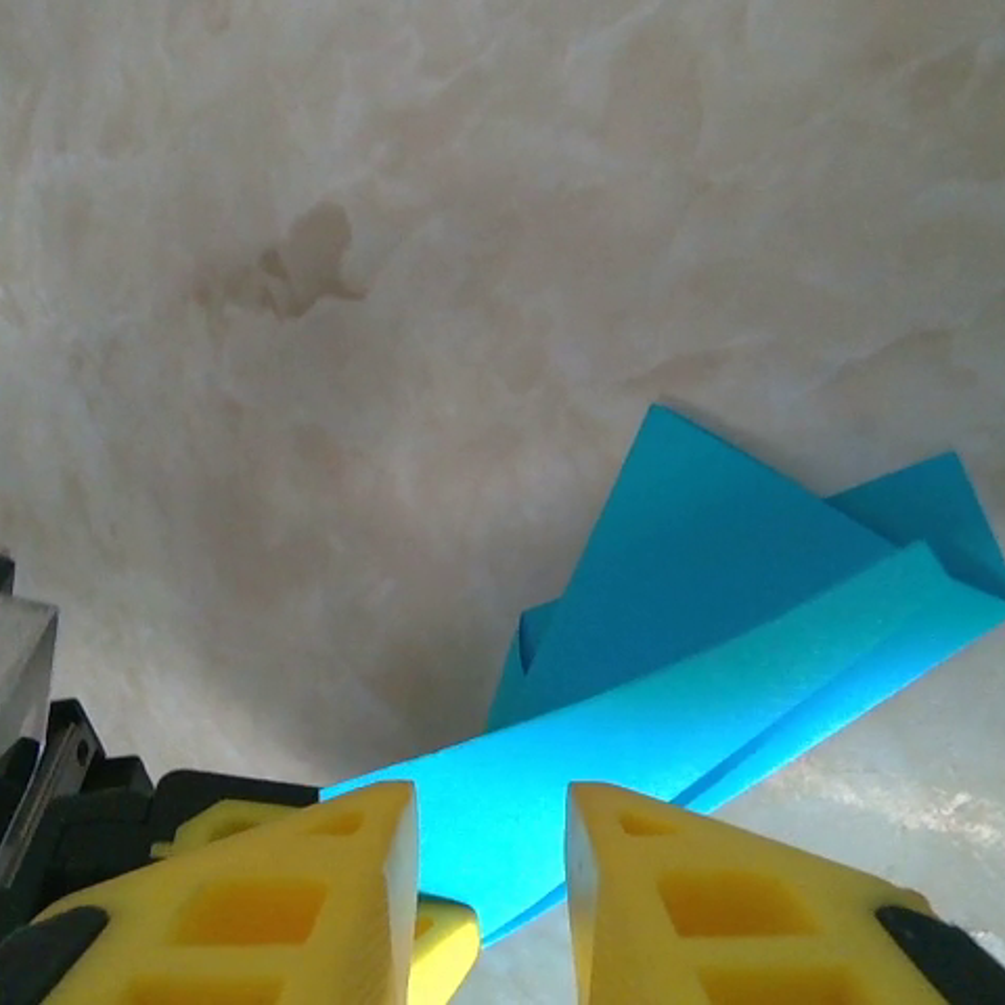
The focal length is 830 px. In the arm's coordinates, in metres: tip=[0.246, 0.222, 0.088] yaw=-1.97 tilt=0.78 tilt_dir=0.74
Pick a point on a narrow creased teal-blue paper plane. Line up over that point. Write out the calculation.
Narrow creased teal-blue paper plane: at (742, 612)
Spot straight below the gripper: (721, 688)
Offset right in the image ≈ -0.006 m, ignoring height (the point only appears right of the landing spot because of the viewpoint)
Offset up in the image ≈ 0.008 m
Image right, in the arm's axes = (cos(yaw), sin(yaw)) = (cos(-1.97), sin(-1.97)) = (-0.389, -0.921)
Image up, in the arm's axes = (-sin(yaw), cos(yaw)) = (0.921, -0.389)
Move = offset right · image right + offset up · image up = -0.006 · (-0.389, -0.921) + 0.008 · (0.921, -0.389) = (0.010, 0.002) m
Goal = tip + move = (0.246, 0.222) + (0.010, 0.002) = (0.256, 0.224) m
Distance to move = √(0.010² + 0.002²) = 0.010 m
Lined up already (within 0.02 m)? 0.010 < 0.02, so yes
